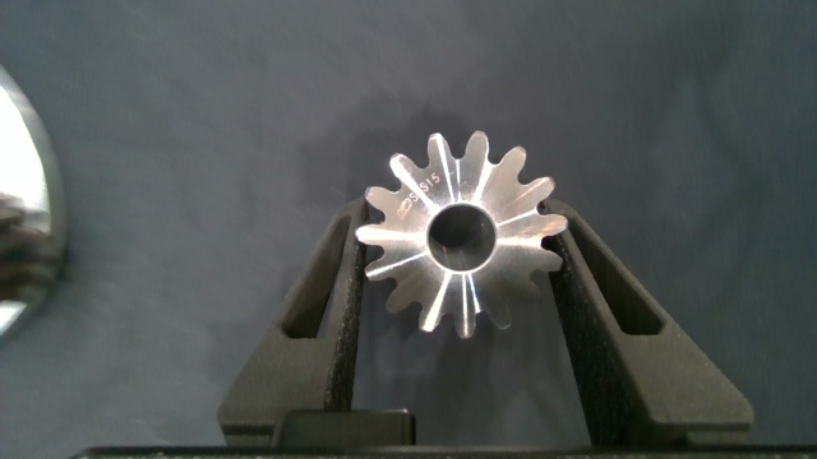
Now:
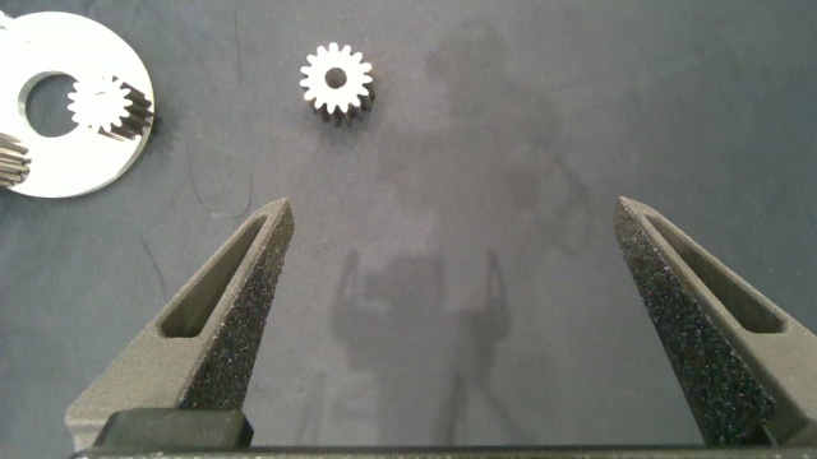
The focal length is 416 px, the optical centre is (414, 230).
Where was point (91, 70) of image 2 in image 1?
out of view
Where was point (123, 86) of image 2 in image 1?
out of view
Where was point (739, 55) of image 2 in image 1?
out of view
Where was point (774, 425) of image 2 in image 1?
on the gripper
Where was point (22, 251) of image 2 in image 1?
out of view
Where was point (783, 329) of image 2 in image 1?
on the gripper
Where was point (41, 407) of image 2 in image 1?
out of view
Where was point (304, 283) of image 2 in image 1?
out of view
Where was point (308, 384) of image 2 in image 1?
out of view
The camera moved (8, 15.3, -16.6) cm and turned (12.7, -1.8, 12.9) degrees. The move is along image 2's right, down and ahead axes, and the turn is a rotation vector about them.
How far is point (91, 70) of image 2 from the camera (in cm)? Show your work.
Match in image 1: out of view, so can't triangulate
Depth by eye ≈ 30.4 cm
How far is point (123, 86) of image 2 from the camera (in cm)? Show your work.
Match in image 1: out of view, so can't triangulate
Depth by eye ≈ 27.9 cm
